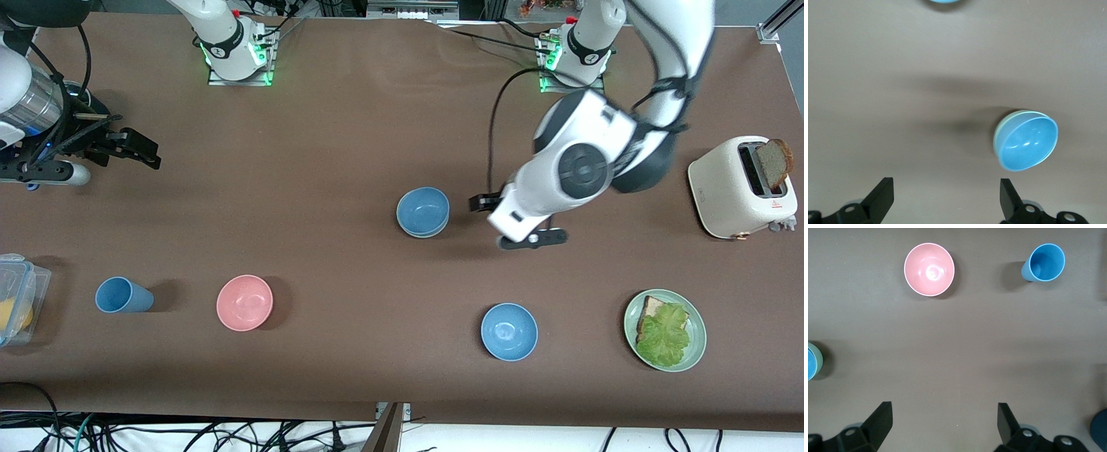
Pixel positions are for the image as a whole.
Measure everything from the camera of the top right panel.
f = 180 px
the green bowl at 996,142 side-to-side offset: Right 9 centimetres.
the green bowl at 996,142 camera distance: 37 centimetres.
